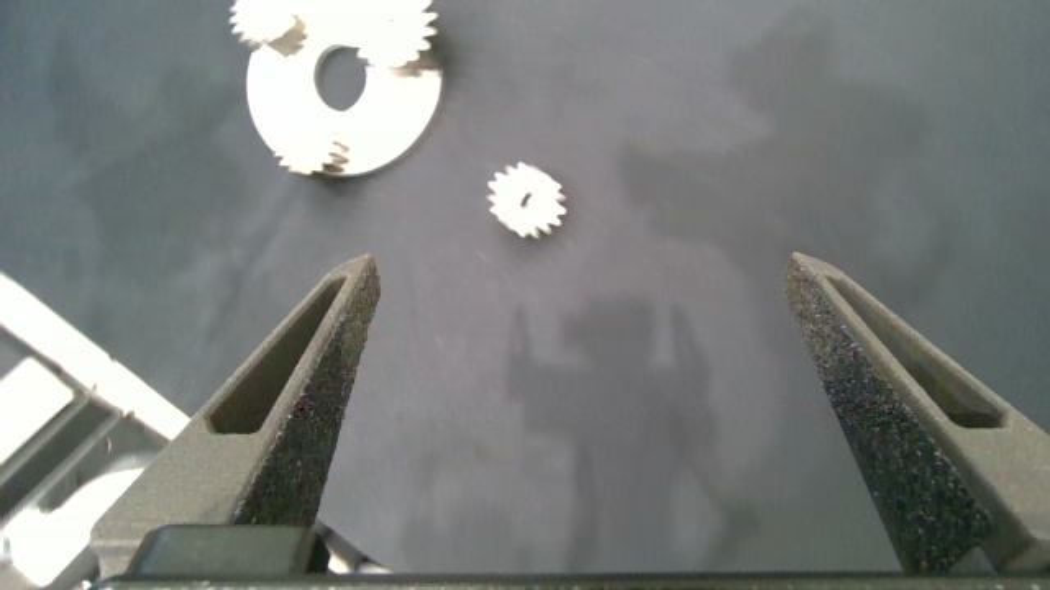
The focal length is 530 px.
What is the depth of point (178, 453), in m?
0.073
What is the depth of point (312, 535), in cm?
6.3
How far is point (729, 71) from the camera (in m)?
0.336
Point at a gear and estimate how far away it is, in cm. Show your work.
Position in the image: (527, 197)
Edges: (495, 175), (556, 225)
Size in the image = sqrt((556 - 495)**2 + (225 - 175)**2) = 79 px
Real size ~ 5.0 cm
Distance = focal length * real size / size in the image = 530 * 5.0 / 79 = 33.5 cm
